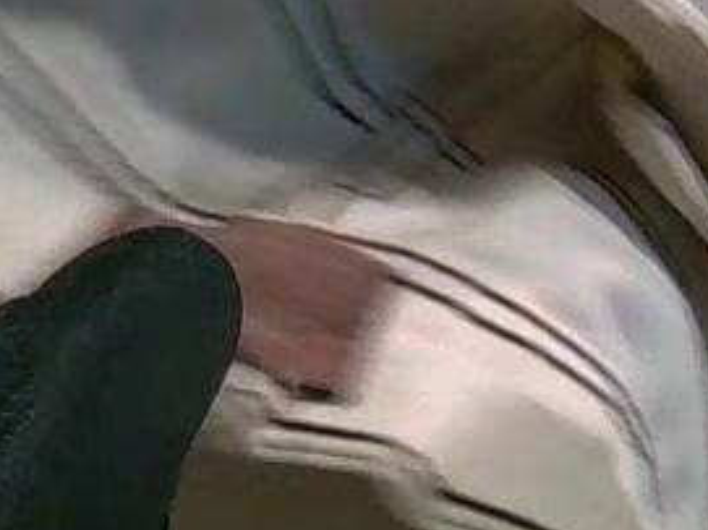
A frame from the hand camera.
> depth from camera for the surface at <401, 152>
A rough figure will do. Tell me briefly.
0.19 metres from the camera.
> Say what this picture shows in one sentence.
A dark, rounded gripper finger is over pale, fabric-like material with dark seam-like lines and a reddish-brown patch.
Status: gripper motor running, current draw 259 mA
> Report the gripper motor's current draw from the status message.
The gripper motor is drawing 259 mA.
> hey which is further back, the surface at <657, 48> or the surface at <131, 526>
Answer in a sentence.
The more distant is the surface at <657, 48>.
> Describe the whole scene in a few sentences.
A blurry close-up shows pale, folded material that looks like fabric, with dark double lines resembling stitching running across it. A reddish-brown patch sits near the middle, and a dark, rounded gripper finger comes in from the lower left. The upper part of the view is shaded in grey-blue and brown.
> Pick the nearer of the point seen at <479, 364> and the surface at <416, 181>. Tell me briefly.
Going with the point seen at <479, 364>.
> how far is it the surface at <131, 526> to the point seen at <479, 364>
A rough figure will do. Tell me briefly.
roughly 0.07 metres
